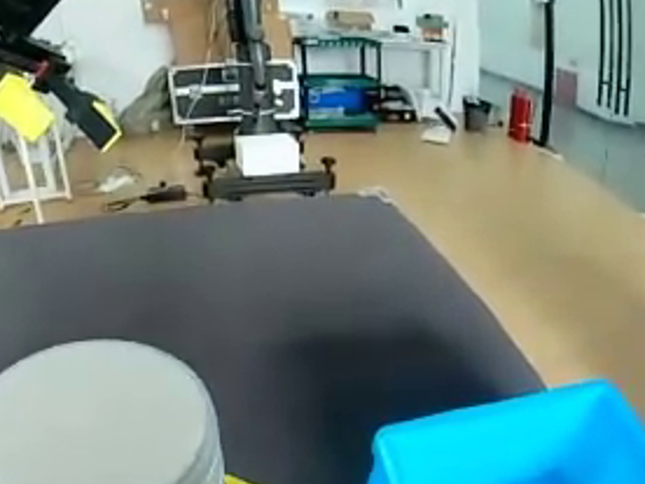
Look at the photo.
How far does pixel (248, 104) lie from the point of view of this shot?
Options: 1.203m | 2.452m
2.452m
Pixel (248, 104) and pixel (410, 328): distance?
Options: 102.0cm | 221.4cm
221.4cm
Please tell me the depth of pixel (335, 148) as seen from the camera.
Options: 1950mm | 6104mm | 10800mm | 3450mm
3450mm
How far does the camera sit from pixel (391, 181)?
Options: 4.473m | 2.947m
2.947m
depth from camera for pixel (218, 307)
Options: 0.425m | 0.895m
0.425m
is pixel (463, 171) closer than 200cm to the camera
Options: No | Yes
No
